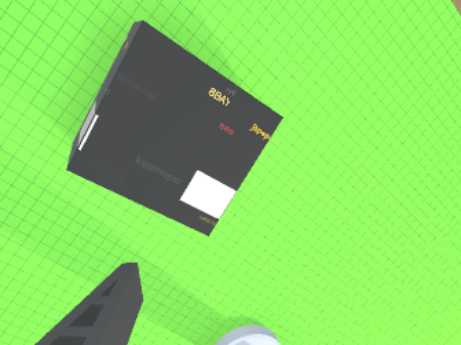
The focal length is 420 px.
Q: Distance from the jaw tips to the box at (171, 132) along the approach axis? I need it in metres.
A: 0.189
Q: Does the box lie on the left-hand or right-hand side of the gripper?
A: left
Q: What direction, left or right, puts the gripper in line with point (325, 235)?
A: right
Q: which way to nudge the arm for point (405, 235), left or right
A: right
